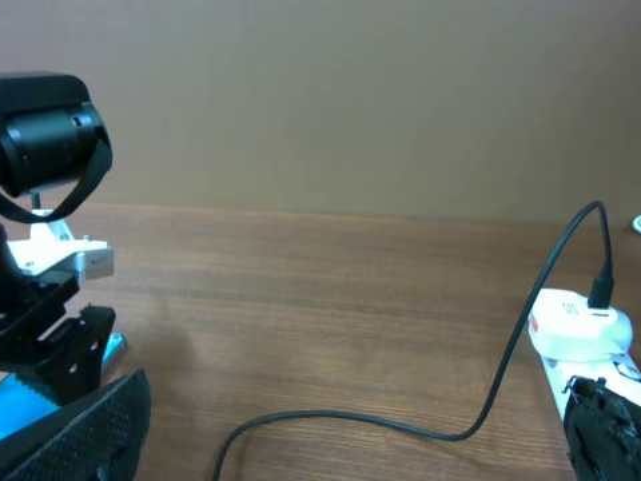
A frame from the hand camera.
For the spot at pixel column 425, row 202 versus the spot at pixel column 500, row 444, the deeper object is the spot at pixel column 425, row 202.
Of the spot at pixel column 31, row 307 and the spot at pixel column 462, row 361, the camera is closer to the spot at pixel column 31, row 307.
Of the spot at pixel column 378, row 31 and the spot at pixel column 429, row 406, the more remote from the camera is the spot at pixel column 378, row 31.
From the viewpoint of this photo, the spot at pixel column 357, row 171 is sixty-two centimetres away.
